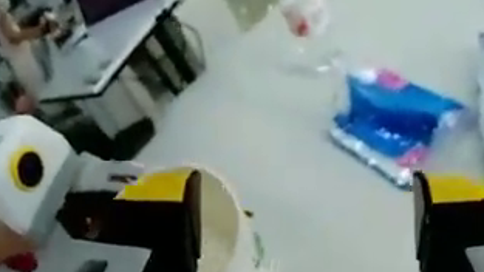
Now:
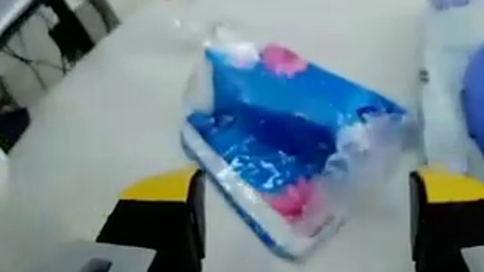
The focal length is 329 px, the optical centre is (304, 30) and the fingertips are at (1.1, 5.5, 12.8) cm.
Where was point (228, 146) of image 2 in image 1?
[363, 133]
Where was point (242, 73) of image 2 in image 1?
[369, 89]
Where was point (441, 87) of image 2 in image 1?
out of view
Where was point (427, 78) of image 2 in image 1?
[480, 90]
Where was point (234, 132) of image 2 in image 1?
[366, 124]
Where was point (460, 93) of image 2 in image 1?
out of view
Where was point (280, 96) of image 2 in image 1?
[401, 102]
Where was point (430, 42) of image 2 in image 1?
[481, 69]
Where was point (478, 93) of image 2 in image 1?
out of view
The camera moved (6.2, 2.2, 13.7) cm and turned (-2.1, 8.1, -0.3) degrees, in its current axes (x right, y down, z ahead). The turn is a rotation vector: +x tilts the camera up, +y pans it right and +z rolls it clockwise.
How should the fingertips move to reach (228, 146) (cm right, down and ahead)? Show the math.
Match in image 1: (363, 133)
Lens distortion: too large to triangulate
Estimated depth: about 19.2 cm
Right of the camera: about -4.8 cm
Down from the camera: about 7.2 cm
From the fingertips = (right, down, depth) - fingertips = (-4.8, 7.2, 19.2) - (1.1, 5.5, 12.8) = (-5.9, 1.7, 6.4) cm
Is that point where the fingertips would close? no
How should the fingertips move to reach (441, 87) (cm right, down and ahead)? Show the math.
Match in image 1: out of view, so can't triangulate
Estimated depth: about 16.9 cm
Right of the camera: about 7.6 cm
Down from the camera: about 3.2 cm
From the fingertips = (right, down, depth) - fingertips = (7.6, 3.2, 16.9) - (1.1, 5.5, 12.8) = (6.5, -2.3, 4.1) cm
Is that point where the fingertips would close? no
